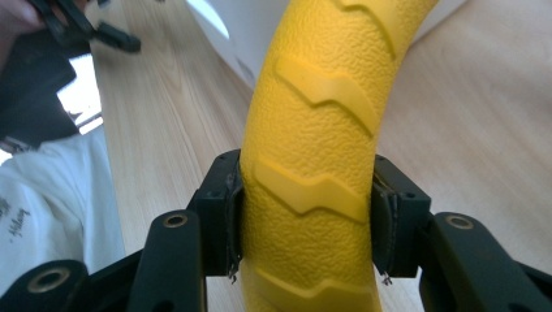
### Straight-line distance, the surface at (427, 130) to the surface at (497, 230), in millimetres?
Close to 83 millimetres.

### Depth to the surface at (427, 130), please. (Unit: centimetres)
Around 22.1 centimetres.

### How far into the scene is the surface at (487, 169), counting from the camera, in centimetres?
I'd say 19.8 centimetres.

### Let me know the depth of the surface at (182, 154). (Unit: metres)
0.273 metres.

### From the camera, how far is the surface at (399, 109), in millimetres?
It's roughly 235 millimetres from the lens.

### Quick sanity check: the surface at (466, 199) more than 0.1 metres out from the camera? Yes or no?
yes

